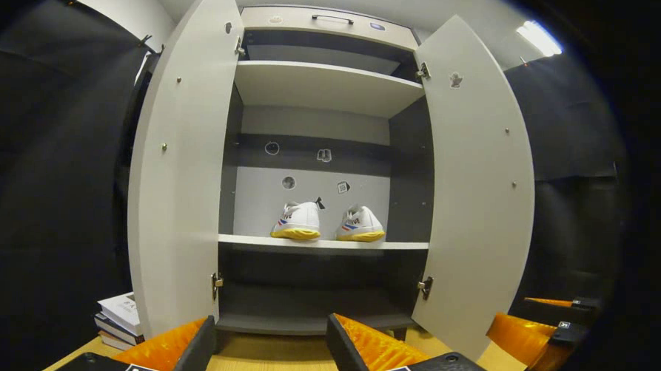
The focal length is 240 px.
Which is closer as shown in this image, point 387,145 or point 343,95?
point 343,95

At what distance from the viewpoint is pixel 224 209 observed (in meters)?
0.49

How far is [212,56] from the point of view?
0.968ft

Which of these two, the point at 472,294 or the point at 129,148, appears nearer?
the point at 472,294

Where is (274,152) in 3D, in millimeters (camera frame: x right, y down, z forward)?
(-160, -113, 682)

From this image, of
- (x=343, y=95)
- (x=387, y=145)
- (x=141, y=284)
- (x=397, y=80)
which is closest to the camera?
(x=141, y=284)

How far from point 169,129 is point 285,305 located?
19.29 inches

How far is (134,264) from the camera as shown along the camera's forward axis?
0.479ft

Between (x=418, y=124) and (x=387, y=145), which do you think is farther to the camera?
(x=387, y=145)

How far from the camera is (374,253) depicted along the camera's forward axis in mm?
684

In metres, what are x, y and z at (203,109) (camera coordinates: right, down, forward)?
(-0.178, -0.135, 0.296)

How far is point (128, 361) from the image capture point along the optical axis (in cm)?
4.5

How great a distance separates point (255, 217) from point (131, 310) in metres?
0.46

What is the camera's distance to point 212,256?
14.30 inches

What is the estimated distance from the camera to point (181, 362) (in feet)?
0.19

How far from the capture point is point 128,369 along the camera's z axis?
0.118ft

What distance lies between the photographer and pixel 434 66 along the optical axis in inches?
18.63

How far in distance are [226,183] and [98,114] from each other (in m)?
0.66

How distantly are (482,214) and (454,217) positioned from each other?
0.242ft

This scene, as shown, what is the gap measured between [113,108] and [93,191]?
38.3 centimetres

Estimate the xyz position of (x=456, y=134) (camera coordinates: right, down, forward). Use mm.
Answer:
(263, -125, 430)

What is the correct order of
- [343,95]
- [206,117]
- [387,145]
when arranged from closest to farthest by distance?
[206,117]
[343,95]
[387,145]

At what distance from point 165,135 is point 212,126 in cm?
16.5
